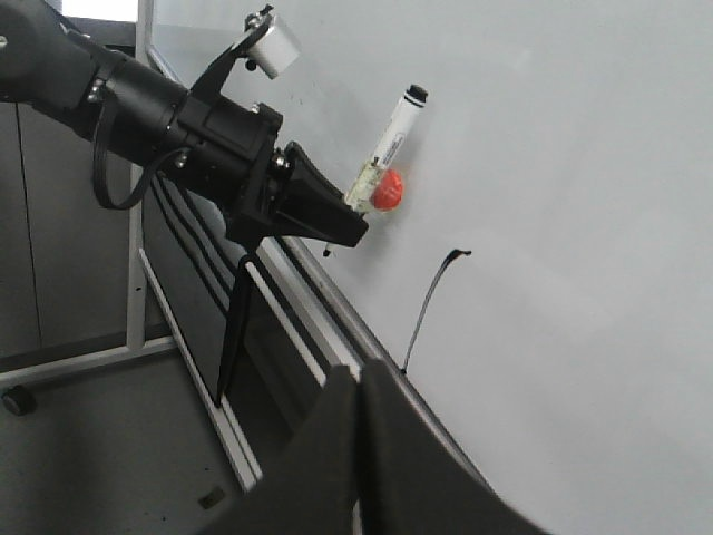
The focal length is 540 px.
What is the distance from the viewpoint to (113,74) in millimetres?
298

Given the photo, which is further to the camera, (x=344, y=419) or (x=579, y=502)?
(x=579, y=502)

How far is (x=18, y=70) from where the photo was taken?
0.916 feet

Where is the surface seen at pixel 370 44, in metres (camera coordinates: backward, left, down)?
(-0.397, -0.007, -0.153)

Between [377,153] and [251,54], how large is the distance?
0.100 m

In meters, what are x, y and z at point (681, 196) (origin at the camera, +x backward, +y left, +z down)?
(-0.235, -0.137, -0.025)

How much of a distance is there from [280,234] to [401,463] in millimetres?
288

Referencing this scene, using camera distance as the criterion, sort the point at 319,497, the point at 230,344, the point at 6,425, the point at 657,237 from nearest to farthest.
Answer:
the point at 319,497
the point at 657,237
the point at 230,344
the point at 6,425

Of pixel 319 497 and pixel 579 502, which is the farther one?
pixel 579 502

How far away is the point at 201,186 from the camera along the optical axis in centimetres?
32.7

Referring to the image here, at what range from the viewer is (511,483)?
0.345m

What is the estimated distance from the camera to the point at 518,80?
295 millimetres

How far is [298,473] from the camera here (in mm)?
73

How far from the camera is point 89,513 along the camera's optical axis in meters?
1.035

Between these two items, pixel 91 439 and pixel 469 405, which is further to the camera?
pixel 91 439

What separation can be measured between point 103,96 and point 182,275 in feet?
1.959

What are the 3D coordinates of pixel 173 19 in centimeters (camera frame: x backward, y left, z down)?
(-74.5, 25.4, -32.0)

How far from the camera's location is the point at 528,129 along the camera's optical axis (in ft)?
0.965

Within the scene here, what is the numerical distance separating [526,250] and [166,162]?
21.1 cm

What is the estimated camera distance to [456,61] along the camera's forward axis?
33.1 centimetres

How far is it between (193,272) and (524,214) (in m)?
0.618

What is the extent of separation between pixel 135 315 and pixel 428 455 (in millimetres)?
1262

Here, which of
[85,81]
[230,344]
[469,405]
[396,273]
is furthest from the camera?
[230,344]
